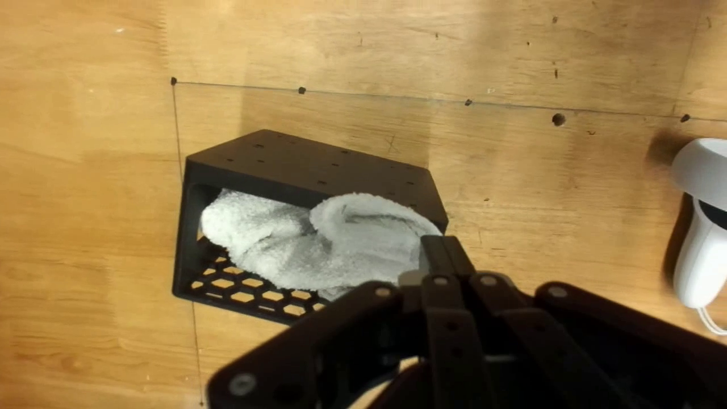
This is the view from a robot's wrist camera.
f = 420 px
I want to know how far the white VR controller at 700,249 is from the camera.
0.307 meters

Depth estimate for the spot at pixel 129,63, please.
0.325 meters

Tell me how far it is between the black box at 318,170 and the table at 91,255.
0.264 meters

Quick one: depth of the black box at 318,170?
0.243 meters

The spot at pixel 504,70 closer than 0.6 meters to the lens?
yes

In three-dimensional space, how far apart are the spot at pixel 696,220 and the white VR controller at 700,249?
0.022 meters

